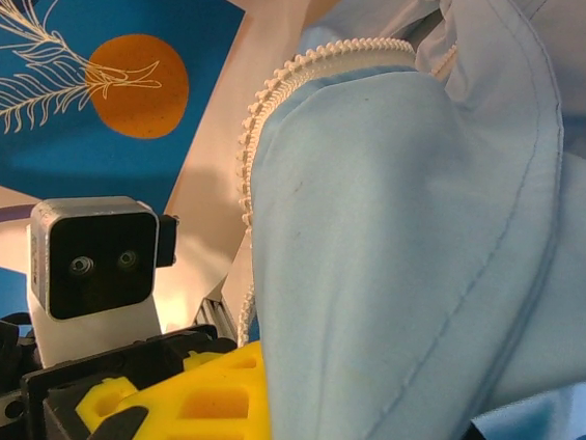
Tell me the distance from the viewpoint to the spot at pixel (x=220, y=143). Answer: 69.8 cm
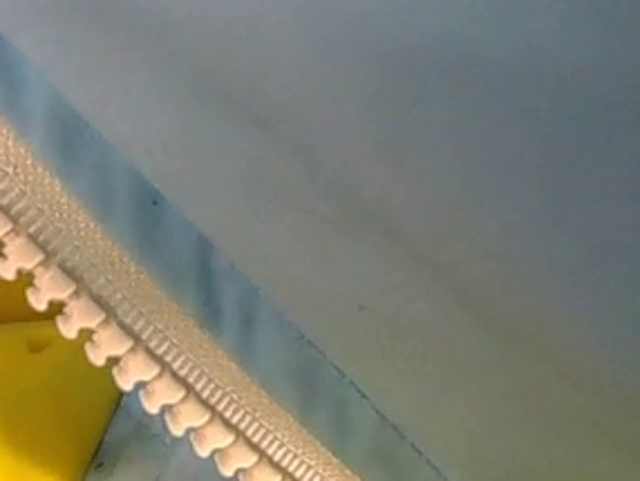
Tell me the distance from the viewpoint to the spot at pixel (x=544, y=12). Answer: 7.5 cm
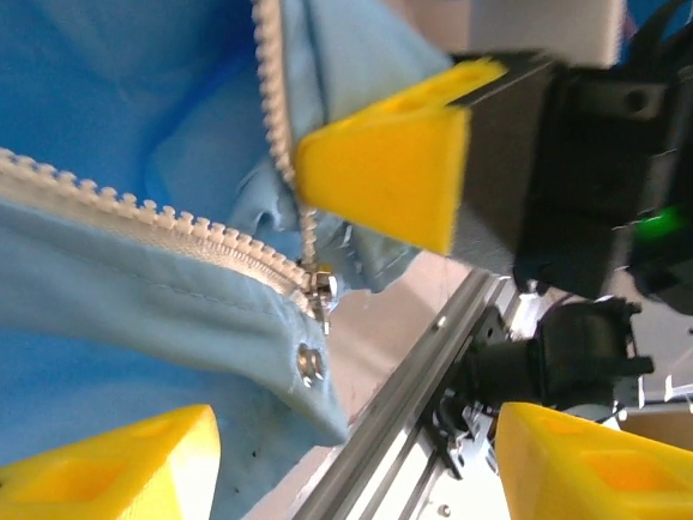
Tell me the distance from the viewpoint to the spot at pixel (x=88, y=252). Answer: 8.8 cm
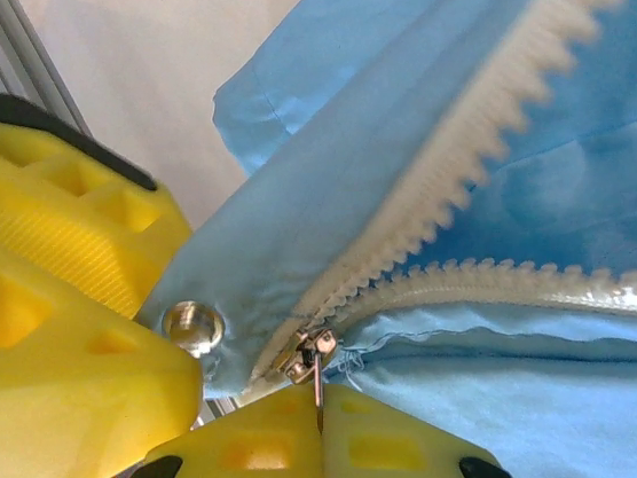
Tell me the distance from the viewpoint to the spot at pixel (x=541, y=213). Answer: 12.8 cm
